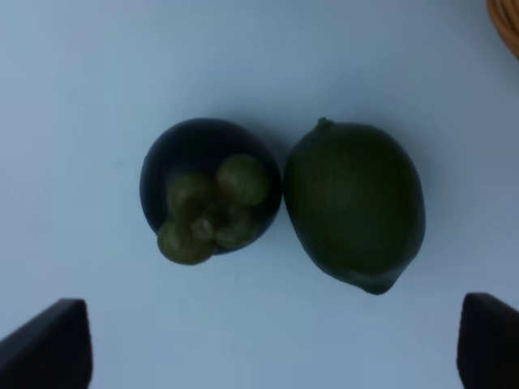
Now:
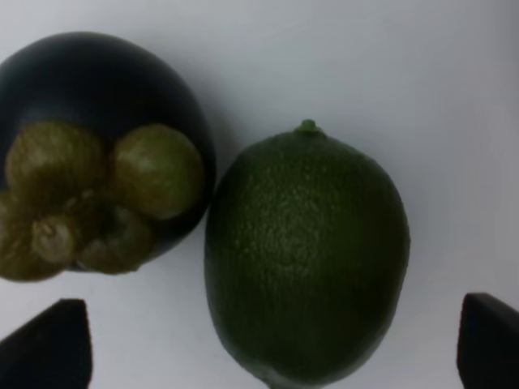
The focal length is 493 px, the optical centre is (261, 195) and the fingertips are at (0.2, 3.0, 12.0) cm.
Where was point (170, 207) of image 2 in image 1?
[255, 196]
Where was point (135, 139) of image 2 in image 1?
[224, 167]
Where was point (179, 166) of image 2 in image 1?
[251, 172]
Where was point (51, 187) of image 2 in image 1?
[193, 207]
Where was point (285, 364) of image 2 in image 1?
[362, 265]
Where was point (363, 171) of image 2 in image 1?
[361, 134]
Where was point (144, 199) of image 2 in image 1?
[239, 196]
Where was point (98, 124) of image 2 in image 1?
[203, 166]
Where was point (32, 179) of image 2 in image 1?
[182, 205]
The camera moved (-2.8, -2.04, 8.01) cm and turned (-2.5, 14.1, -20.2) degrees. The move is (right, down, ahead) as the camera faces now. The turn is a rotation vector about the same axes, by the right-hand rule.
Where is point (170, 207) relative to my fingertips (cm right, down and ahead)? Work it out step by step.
Match in image 1: (255, 196)
Lens distortion: small
Without the rotation = (255, 196) rotated by (2.5, -14.1, 20.2) degrees = (137, 151)
Parallax in y = 151 − 207 = -56 px
Pixels from centre = 151 − 195 = -44 px
Depth = (focal length × move down − pixels from centre × move ahead) / parallax = (493 × (-2.04) − (-44) × 8.01) / (-56) = (-1005.72 − (-352.44)) / (-56) = -653.28 / (-56) = 11.7 cm
Right of the camera = (x − centre x) × depth / focal length = (170 − 261) × 11.7 / 493 = -2.2 cm
Down from the camera = (y − centre y) × depth / focal length = (207 − 195) × 11.7 / 493 = 0.3 cm
Offset = (right, down, depth) − fingertips = (-2.2, 0.3, 11.7) − (0.2, 3.0, 12.0) = (-2.4, -2.7, -0.3) cm
Between the fingers? no
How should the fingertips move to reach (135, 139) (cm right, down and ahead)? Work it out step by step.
Match in image 1: (224, 167)
Lens distortion: small
Without the rotation = (224, 167) rotated by (2.5, -14.1, 20.2) degrees = (116, 110)
Parallax in y = 110 − 139 = -29 px
Pixels from centre = 110 − 195 = -85 px
Depth = (focal length × move down − pixels from centre × move ahead) / parallax = (493 × (-2.04) − (-85) × 8.01) / (-29) = (-1005.72 − (-680.85)) / (-29) = -324.87 / (-29) = 11.2 cm
Right of the camera = (x − centre x) × depth / focal length = (135 − 261) × 11.2 / 493 = -2.9 cm
Down from the camera = (y − centre y) × depth / focal length = (139 − 195) × 11.2 / 493 = -1.3 cm
Offset = (right, down, depth) − fingertips = (-2.9, -1.3, 11.2) − (0.2, 3.0, 12.0) = (-3.1, -4.3, -0.8) cm
Between the fingers? no
